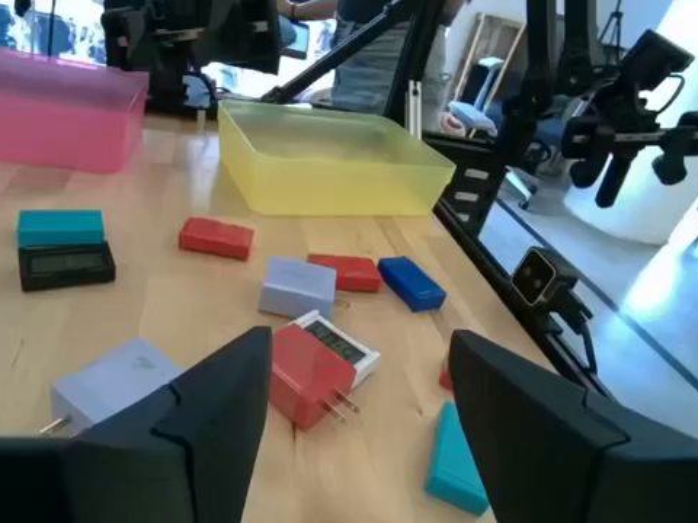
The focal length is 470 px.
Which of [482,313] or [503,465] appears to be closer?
[503,465]

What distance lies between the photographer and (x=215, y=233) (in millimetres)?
411

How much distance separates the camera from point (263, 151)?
633 mm

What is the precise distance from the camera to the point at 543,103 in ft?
2.734

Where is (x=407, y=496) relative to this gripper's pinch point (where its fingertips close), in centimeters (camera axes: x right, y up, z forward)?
(3.0, -11.1, 15.4)

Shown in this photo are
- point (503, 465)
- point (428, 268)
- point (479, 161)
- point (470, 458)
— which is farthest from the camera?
point (479, 161)

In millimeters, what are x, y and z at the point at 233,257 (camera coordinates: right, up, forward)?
(-104, 3, 415)

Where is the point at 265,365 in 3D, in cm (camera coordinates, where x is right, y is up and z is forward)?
(-1.7, -2.1, 9.4)

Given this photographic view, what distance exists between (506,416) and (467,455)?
0.219 metres

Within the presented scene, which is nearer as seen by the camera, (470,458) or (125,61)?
(470,458)

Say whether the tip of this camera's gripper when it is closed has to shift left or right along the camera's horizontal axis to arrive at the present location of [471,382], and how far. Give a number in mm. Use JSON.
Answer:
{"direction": "right", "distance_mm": 22}

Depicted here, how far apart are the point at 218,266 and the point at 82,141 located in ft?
0.687

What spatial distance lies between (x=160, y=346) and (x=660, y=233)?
3644 millimetres

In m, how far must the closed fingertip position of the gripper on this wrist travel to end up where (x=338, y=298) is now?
0.296

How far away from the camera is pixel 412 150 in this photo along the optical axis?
644mm

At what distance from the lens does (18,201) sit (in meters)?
0.402

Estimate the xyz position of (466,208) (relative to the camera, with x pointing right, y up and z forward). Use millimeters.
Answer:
(219, 100, 908)

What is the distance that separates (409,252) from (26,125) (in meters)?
0.404

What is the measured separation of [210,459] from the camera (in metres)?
0.065

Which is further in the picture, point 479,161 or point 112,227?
point 479,161

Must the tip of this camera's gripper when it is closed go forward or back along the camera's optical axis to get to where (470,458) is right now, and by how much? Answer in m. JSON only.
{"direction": "forward", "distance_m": 0.166}

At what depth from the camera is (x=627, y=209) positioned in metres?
3.252

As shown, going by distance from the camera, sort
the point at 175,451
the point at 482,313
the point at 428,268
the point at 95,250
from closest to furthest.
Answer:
the point at 175,451
the point at 95,250
the point at 482,313
the point at 428,268

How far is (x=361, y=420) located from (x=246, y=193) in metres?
0.291

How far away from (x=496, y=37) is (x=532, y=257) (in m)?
3.644

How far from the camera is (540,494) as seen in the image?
0.234 feet

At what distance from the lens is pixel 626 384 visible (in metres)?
1.966
